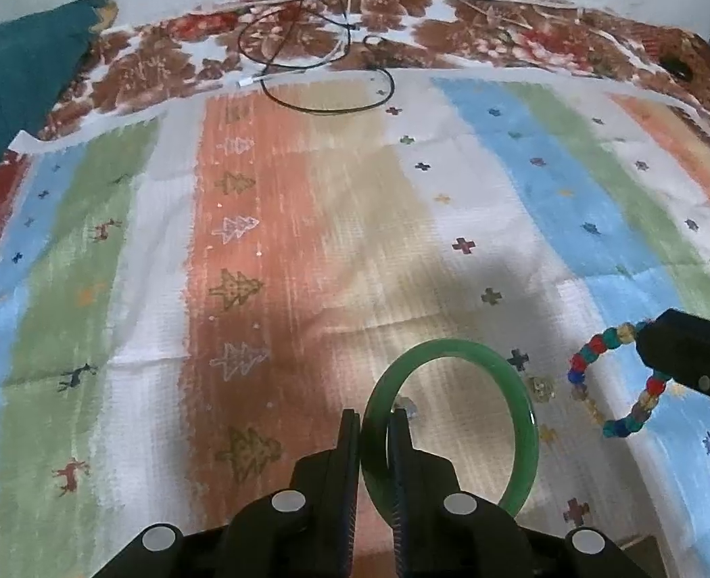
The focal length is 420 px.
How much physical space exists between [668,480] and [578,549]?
24.6cm

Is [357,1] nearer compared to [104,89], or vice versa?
[104,89]

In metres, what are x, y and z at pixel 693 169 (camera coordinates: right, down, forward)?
(0.514, -0.198, 0.463)

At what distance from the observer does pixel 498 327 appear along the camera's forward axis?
29.1 centimetres

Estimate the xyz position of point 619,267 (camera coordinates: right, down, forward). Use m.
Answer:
(0.241, -0.024, 0.327)

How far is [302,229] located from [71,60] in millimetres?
681

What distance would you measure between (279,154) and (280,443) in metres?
0.303

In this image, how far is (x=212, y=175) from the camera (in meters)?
0.403

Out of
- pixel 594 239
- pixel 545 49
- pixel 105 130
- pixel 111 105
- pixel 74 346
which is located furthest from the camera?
pixel 545 49

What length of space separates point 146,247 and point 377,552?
1.019 ft

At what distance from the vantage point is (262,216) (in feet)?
1.201

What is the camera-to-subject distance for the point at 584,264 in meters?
0.328

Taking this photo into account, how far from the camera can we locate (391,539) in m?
0.203

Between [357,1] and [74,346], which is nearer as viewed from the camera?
[74,346]

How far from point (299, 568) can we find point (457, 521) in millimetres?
31

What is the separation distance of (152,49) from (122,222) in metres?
0.486

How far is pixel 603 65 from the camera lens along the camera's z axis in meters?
0.655

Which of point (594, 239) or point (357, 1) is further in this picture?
point (357, 1)

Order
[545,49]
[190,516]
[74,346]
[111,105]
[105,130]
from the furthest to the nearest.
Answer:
[545,49], [111,105], [105,130], [74,346], [190,516]

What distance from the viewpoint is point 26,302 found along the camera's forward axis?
1.019ft

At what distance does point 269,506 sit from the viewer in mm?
74

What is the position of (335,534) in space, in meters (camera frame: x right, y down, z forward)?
(-0.004, 0.046, 0.069)

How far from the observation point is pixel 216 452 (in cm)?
23.1
